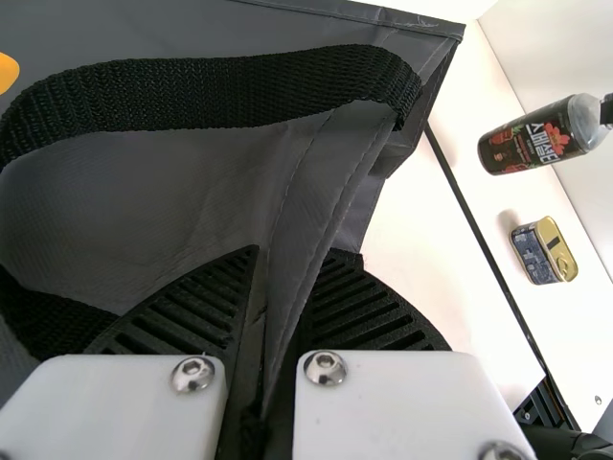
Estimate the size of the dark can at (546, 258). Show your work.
True size ≈ 9.3 cm
Edges: (529, 224), (558, 282)
Apparent size = √((558 - 529)² + (282 - 224)²) = 65 px
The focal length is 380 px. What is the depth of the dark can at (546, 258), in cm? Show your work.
Depth = focal length · true size / apparent size = 380 · 9.3 / 65 = 54.4 cm
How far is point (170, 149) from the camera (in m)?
0.215
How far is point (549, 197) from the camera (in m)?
0.673
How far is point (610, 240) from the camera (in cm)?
67.8
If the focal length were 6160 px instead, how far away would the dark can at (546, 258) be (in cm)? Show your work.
Depth = focal length · true size / apparent size = 6160 · 9.3 / 65 = 881.4 cm
